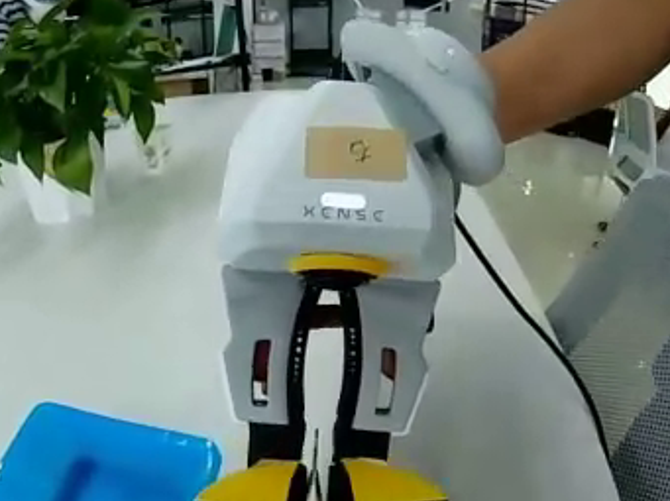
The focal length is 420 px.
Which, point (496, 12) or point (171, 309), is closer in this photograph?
point (171, 309)

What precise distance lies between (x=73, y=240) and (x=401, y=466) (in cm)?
48.9

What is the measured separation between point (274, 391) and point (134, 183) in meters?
0.624

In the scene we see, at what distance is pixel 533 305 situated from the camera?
0.367m

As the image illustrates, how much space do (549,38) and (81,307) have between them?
445 millimetres

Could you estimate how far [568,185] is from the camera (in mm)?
3145

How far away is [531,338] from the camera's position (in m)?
0.326

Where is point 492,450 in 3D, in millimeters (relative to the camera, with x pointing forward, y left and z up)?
(231, -103, -127)

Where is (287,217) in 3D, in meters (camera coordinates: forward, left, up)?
(0.098, 0.011, 0.008)

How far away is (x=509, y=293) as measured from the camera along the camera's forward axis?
0.378 m

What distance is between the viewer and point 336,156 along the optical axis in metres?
0.100

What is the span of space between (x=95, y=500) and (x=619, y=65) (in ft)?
1.341

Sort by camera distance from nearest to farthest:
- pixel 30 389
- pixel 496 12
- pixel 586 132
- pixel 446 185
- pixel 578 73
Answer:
pixel 446 185 → pixel 578 73 → pixel 30 389 → pixel 586 132 → pixel 496 12

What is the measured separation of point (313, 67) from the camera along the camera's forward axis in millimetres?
5898

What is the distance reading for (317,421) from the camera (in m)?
0.256

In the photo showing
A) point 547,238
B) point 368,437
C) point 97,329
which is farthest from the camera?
point 547,238

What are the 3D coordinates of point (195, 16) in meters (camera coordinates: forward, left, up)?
(4.934, 1.909, 3.323)

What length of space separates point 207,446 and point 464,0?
663.8 cm

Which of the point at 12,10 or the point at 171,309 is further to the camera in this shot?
the point at 12,10

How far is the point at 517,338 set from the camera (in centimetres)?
32.6

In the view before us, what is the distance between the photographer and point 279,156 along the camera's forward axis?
101 mm

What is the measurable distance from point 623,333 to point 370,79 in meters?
0.310

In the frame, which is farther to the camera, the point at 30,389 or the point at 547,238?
the point at 547,238
